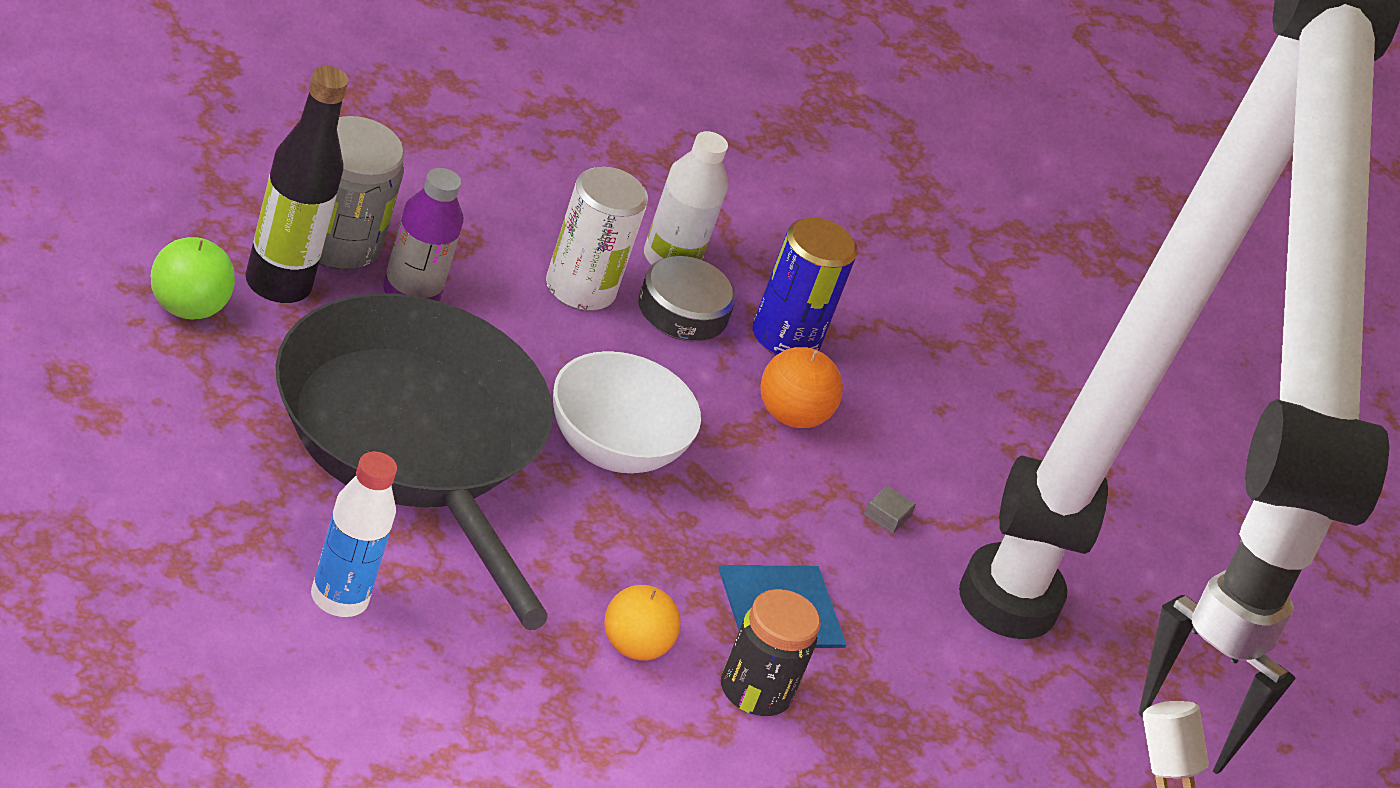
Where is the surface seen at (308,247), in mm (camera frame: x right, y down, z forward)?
(-339, -127, 3102)

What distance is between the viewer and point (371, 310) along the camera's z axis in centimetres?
311.1

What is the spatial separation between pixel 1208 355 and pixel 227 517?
102.2cm

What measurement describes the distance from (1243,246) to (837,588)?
745mm

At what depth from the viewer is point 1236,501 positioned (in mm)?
3291

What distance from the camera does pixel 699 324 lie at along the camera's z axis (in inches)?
127.19

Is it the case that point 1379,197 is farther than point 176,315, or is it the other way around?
point 1379,197

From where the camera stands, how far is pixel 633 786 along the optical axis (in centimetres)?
283.2

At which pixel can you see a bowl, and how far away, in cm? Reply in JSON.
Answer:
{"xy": [624, 411], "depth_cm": 314.4}

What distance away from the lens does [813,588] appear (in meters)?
3.048

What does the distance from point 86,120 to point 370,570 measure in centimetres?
62.6

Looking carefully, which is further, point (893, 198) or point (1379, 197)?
point (1379, 197)

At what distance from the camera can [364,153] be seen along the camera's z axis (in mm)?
3135

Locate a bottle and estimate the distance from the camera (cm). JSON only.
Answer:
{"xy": [300, 196], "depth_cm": 305.8}

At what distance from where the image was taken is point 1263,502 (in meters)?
2.356

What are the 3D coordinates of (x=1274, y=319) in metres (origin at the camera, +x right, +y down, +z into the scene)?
(0.563, -0.073, 3.511)

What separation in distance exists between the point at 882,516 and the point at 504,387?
348 millimetres

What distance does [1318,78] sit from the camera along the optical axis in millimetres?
2489
